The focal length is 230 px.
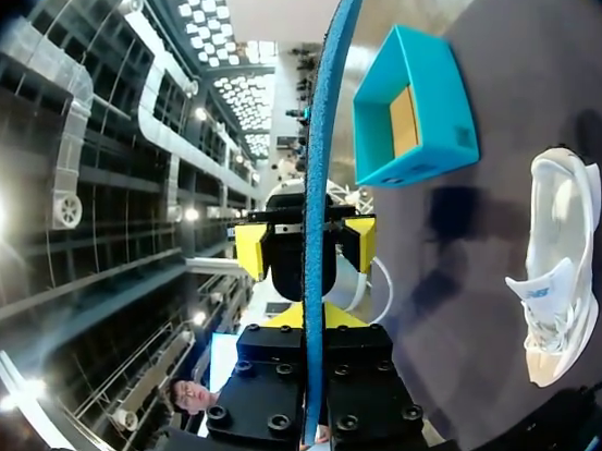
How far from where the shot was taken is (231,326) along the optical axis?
7.652m

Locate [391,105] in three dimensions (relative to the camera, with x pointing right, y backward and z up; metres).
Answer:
(0.297, -0.647, 0.402)

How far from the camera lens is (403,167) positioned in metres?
0.425

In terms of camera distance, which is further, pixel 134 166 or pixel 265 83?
pixel 265 83

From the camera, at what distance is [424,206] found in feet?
1.737

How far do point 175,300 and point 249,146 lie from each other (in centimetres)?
600.8

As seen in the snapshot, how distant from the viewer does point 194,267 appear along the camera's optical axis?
6751 millimetres

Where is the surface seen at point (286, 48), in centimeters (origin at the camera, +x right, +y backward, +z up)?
(-55.2, -567.1, 557.3)

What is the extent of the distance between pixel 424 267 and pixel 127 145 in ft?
20.601

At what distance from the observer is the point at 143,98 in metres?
3.797

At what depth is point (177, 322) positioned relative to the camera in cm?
618.1

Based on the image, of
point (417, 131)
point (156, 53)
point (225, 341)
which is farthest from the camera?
point (156, 53)

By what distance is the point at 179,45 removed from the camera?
4.374 meters

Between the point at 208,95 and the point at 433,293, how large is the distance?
29.407ft

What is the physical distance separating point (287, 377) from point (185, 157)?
7.433 metres

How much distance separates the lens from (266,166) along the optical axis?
26.468ft

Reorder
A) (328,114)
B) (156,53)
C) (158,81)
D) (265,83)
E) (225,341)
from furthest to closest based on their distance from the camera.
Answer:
(265,83) → (158,81) → (156,53) → (225,341) → (328,114)

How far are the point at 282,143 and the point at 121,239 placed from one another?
592.1 centimetres

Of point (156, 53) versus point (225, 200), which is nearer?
point (156, 53)

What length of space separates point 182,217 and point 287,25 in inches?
256.70

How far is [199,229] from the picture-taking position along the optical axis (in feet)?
25.970

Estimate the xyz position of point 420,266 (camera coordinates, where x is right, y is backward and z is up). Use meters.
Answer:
(0.315, -0.542, -0.111)

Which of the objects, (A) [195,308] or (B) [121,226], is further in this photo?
(A) [195,308]
